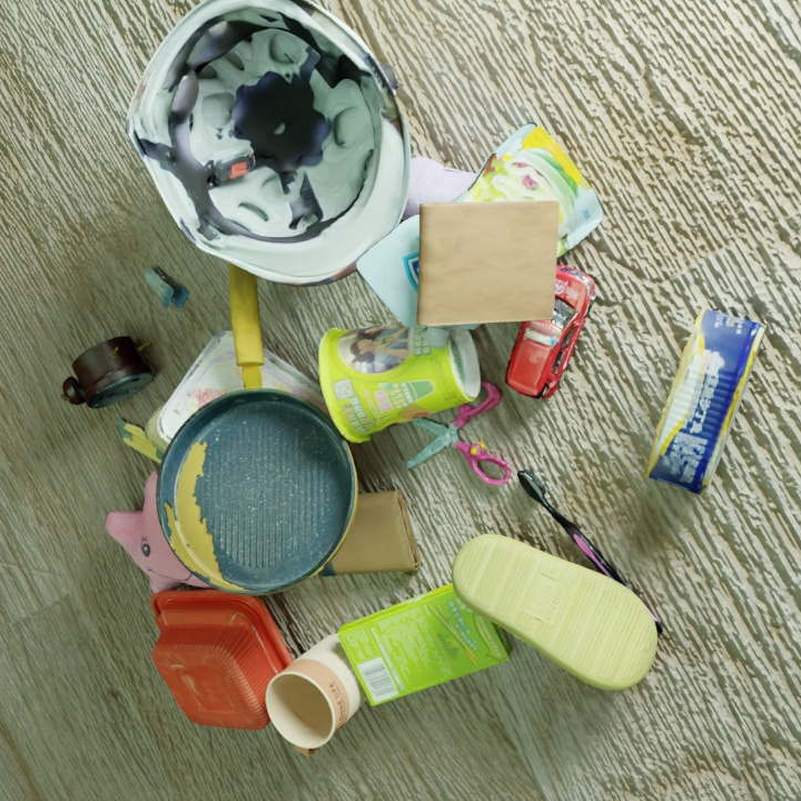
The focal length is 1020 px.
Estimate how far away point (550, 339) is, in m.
0.865
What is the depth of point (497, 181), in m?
0.838
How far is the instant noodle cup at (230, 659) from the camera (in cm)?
114.9
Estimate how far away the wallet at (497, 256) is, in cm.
83.5
